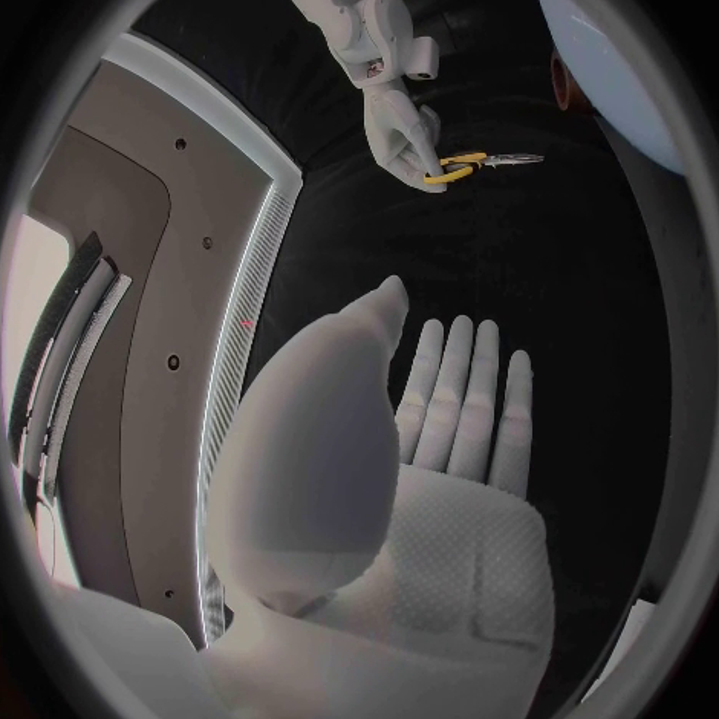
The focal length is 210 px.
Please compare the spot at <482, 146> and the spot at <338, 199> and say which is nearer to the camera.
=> the spot at <482, 146>
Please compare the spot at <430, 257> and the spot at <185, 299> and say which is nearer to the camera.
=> the spot at <430, 257>
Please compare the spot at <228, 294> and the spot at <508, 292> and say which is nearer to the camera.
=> the spot at <508, 292>
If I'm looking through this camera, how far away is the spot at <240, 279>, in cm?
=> around 117.3 cm
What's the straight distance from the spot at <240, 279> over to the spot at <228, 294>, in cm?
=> around 11.1 cm
